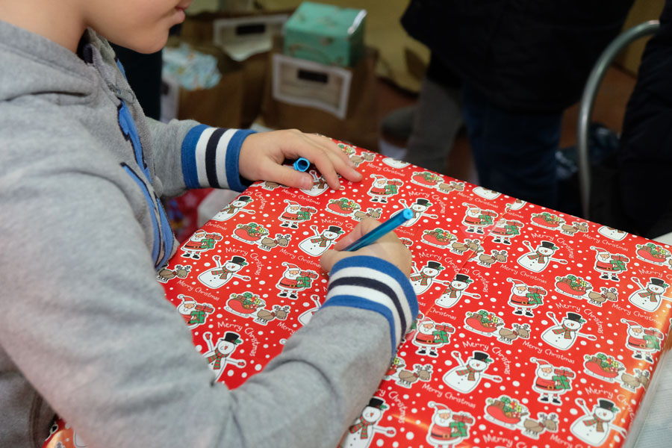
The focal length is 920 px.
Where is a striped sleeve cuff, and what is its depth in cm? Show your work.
Pixel: (374, 292)
Endpoints: (334, 266), (415, 317)
Apparent span = sqrt((415 - 334)^2 + (317 - 266)^2) = 96 px
Actual span ≈ 8.5 cm
Depth = focal length * actual span / apparent span = 920 * 8.5 / 96 = 81.5 cm
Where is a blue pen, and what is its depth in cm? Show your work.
Pixel: (381, 230)
Endpoints: (346, 250), (412, 210)
Apparent span = sqrt((412 - 346)^2 + (250 - 210)^2) = 77 px
Actual span ≈ 7.0 cm
Depth = focal length * actual span / apparent span = 920 * 7.0 / 77 = 83.6 cm
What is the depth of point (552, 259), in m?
0.89
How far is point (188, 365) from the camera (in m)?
0.74
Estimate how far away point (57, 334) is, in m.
0.71
